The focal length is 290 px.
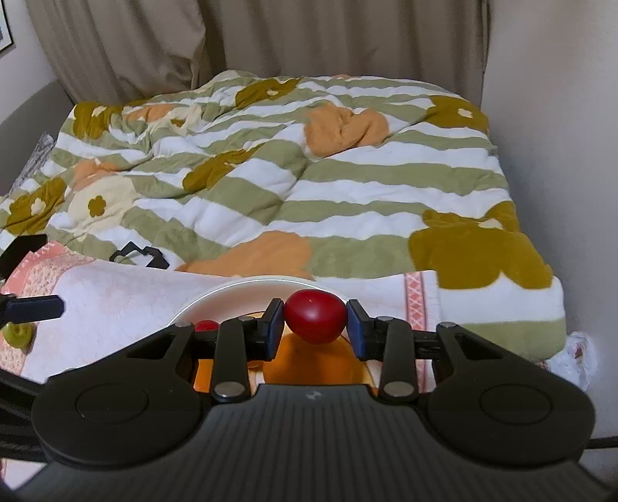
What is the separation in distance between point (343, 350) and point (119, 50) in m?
1.51

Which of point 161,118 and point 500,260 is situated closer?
point 500,260

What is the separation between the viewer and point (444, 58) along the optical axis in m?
0.93

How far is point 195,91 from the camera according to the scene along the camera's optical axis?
40.00 inches

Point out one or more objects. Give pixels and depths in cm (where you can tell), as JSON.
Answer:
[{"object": "plain wall", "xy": [560, 116]}, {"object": "red cherry tomato", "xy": [315, 317], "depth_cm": 13.0}, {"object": "quilted duvet", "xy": [309, 185], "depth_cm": 62.8}, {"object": "bed", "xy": [483, 328]}]

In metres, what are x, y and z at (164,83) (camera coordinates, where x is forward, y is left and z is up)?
(1.075, 0.690, 0.729)

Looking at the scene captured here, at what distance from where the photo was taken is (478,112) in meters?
0.75

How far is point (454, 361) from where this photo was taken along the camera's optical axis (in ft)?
0.22

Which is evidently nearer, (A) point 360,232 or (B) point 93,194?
(A) point 360,232

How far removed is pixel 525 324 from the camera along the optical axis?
28.2 centimetres

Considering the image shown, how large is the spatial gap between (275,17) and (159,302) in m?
1.16

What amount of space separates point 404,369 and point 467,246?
352 mm

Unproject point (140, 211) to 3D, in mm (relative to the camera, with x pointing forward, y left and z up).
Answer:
(634, 432, 73)

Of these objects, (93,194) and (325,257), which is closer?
(325,257)

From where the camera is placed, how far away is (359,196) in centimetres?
57.9

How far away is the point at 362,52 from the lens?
39.02 inches

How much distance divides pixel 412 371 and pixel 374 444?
0.03 m

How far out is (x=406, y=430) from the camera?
0.04 m
